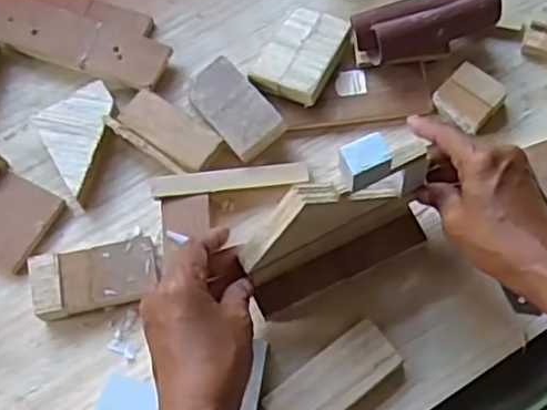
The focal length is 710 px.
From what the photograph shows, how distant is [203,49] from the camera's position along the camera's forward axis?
0.578 m

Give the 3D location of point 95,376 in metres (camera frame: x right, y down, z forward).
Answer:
(-0.120, 0.116, 0.485)

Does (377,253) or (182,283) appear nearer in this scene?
(182,283)

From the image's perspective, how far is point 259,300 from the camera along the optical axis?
482mm

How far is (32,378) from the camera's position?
1.614 feet

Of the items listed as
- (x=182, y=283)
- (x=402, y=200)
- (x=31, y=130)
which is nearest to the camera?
(x=182, y=283)

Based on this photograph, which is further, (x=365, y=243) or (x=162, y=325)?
(x=365, y=243)

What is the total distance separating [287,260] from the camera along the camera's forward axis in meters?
0.470

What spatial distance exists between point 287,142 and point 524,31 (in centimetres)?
20.5

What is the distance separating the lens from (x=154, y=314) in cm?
40.7

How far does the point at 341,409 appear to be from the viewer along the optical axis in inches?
17.72

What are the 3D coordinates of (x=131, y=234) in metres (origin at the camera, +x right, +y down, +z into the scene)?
(-0.103, 0.021, 0.520)

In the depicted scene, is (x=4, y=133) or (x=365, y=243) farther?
(x=4, y=133)

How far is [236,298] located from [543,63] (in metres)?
0.306

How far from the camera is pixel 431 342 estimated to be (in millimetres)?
473

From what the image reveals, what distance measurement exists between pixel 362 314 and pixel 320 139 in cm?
13.6

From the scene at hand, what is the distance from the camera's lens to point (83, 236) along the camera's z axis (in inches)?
20.80

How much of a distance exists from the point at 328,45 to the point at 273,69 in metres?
0.047

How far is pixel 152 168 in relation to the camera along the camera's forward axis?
1.787 ft

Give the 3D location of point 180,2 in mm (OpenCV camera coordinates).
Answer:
(-77, -169, 599)

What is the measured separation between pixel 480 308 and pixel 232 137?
21.5 centimetres

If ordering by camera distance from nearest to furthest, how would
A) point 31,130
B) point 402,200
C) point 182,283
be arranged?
point 182,283, point 402,200, point 31,130

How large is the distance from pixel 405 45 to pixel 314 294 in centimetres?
19.5
